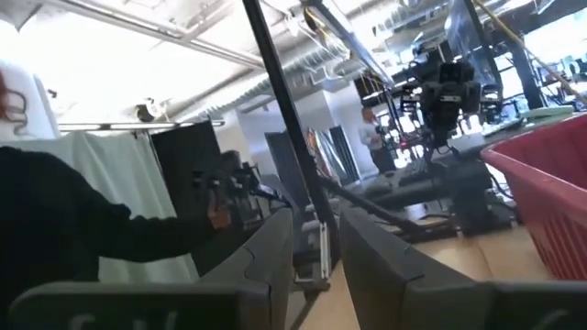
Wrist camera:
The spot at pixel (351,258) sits 0.09 meters from the camera.
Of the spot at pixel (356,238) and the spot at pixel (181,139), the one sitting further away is the spot at pixel (181,139).
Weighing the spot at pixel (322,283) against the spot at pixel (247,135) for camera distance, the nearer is the spot at pixel (322,283).
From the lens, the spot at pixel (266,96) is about 5.51 meters away.
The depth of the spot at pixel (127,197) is 2.19 meters.
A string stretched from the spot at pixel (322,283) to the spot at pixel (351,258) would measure 0.63 meters.
